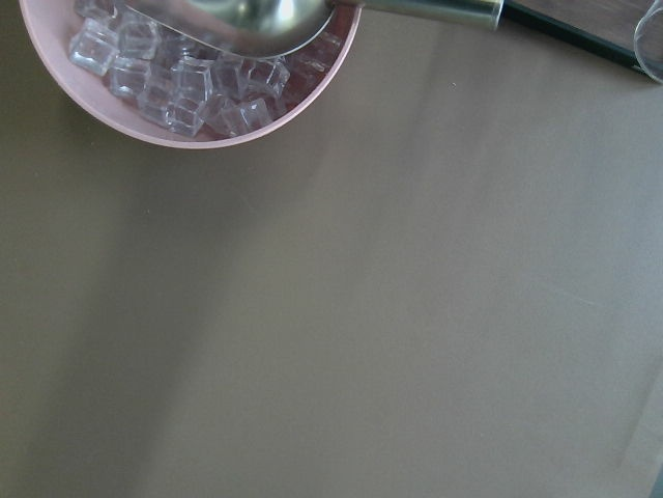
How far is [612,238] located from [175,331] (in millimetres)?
362

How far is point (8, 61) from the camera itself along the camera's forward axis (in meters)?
0.37

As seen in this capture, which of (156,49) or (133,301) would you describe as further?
(133,301)

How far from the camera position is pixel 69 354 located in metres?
0.38

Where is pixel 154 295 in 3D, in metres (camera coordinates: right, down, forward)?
(-0.140, 0.038, 0.378)

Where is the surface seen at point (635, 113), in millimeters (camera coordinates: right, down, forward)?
(246, -109, 389)

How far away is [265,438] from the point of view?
38.6 centimetres

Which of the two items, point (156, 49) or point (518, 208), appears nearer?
point (156, 49)

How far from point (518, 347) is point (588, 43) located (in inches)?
9.84

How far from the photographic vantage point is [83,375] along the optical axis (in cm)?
37.8

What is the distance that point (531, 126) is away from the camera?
0.39 m

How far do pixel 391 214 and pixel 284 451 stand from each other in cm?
21.0

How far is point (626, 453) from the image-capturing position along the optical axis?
398mm

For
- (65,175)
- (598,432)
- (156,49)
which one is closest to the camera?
(156,49)

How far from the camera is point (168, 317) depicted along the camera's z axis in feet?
1.25

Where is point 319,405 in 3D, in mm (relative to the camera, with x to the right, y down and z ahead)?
(-11, 127, 386)

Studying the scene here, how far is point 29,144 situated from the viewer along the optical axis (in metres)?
0.37

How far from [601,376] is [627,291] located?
0.240ft

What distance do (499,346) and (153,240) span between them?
0.29m

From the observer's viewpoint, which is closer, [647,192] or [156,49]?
[156,49]

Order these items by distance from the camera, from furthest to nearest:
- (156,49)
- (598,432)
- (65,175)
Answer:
(598,432) → (65,175) → (156,49)

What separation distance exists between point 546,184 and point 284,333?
0.798 feet

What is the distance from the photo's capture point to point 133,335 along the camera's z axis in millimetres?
379
